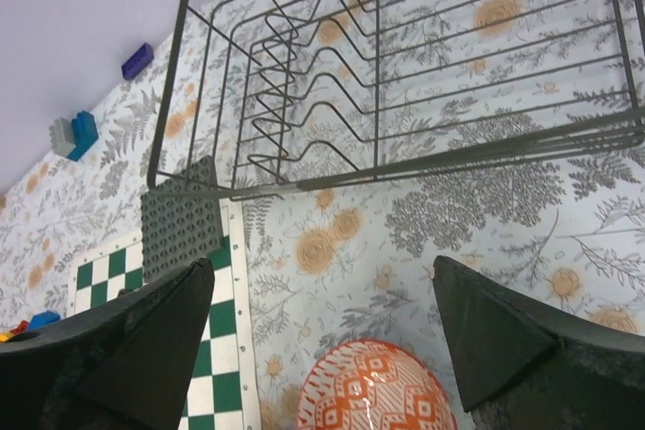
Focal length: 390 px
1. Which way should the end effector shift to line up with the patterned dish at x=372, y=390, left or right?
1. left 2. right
2
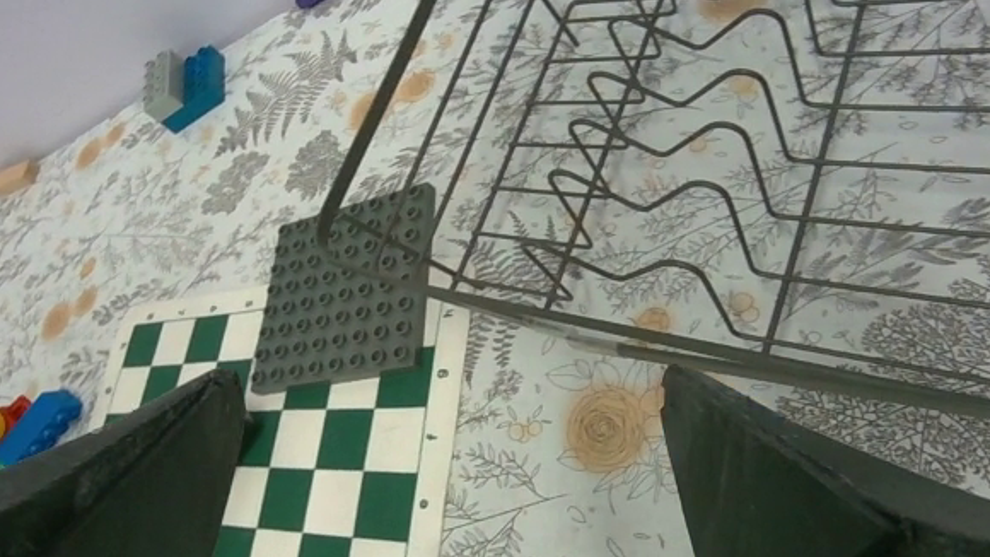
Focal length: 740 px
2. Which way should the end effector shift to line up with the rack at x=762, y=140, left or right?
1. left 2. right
2
